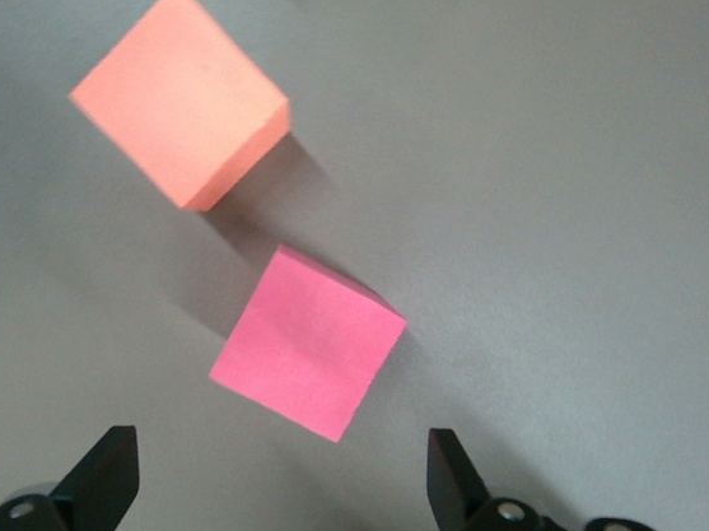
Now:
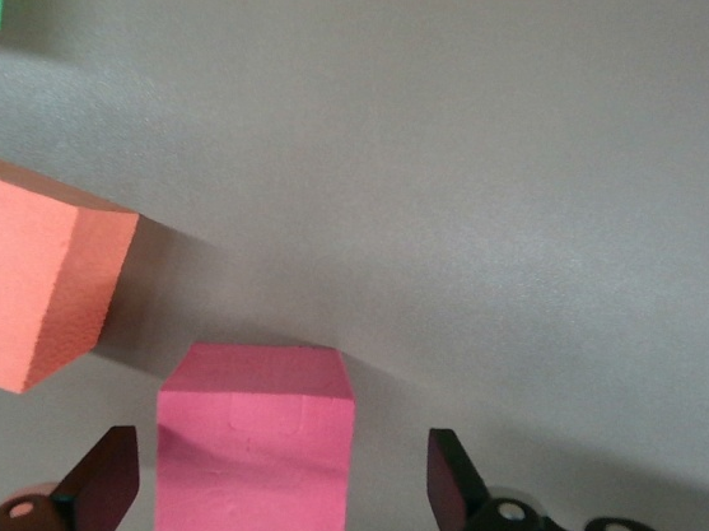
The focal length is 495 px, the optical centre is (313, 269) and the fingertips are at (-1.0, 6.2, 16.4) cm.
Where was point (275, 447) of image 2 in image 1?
[337, 328]
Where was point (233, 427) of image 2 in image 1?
[315, 302]
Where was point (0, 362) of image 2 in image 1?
[179, 179]
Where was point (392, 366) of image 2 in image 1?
[416, 330]
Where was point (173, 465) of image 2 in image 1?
[262, 306]
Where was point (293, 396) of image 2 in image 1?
[367, 300]
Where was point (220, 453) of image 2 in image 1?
[297, 316]
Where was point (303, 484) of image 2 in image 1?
[343, 365]
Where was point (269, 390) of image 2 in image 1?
[349, 288]
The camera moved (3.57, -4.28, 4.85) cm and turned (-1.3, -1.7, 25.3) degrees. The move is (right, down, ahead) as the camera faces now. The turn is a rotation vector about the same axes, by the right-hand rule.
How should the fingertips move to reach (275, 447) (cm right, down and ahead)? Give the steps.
Same point in image 1: (337, 328)
Lens distortion: small
Without the rotation = (337, 328) rotated by (1.3, 1.7, -25.3) degrees = (372, 298)
Shift in y = 298 - 447 = -149 px
Pixels from centre = 298 - 269 = 29 px
Depth = (focal length · move down - pixels from centre · move ahead) / shift = (495 · (-4.28) - 29 · 4.85) / (-149) = (-2118.6 - 140.65) / (-149) = -2259.25 / (-149) = 15.2 cm
Right of the camera = (x - centre x) · depth / focal length = (275 - 313) · 15.2 / 495 = -1.2 cm
Down from the camera = (y - centre y) · depth / focal length = (447 - 269) · 15.2 / 495 = 5.5 cm
From the fingertips = (right, down, depth) - fingertips = (-1.2, 5.5, 15.2) - (-1.0, 6.2, 16.4) = (-0.2, -0.7, -1.2) cm
Would the fingertips close on that exact spot? yes
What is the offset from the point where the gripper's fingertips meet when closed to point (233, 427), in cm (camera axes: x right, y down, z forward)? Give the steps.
Same point in image 1: (315, 302)
Lens distortion: small
Without the rotation = (315, 302) rotated by (1.3, 1.7, -25.3) degrees = (341, 284)
Shift in y = 284 - 427 = -143 px
Pixels from centre = 284 - 269 = 15 px
Depth = (focal length · move down - pixels from centre · move ahead) / shift = (495 · (-4.28) - 15 · 4.85) / (-143) = (-2118.6 - 72.75) / (-143) = -2191.35 / (-143) = 15.3 cm
Right of the camera = (x - centre x) · depth / focal length = (233 - 313) · 15.3 / 495 = -2.5 cm
Down from the camera = (y - centre y) · depth / focal length = (427 - 269) · 15.3 / 495 = 4.9 cm
From the fingertips = (right, down, depth) - fingertips = (-2.5, 4.9, 15.3) - (-1.0, 6.2, 16.4) = (-1.5, -1.3, -1.1) cm
Would the fingertips close on that exact spot? maybe
